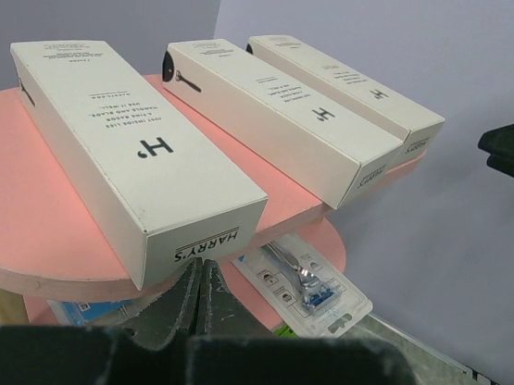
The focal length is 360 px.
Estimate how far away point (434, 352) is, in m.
0.609
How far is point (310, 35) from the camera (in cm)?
50.7
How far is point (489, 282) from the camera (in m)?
0.550
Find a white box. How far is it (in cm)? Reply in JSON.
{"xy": [169, 201], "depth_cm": 13.2}
